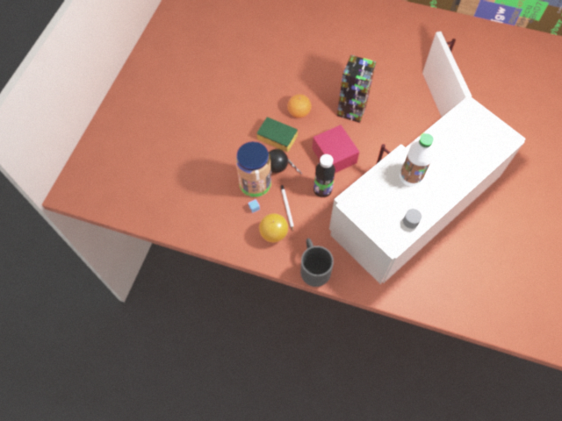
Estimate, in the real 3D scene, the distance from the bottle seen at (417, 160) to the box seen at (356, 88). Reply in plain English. I get 1 foot.
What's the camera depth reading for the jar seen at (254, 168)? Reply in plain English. Estimated at 4 feet.
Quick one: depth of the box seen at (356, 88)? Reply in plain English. Somewhere near 5 feet.
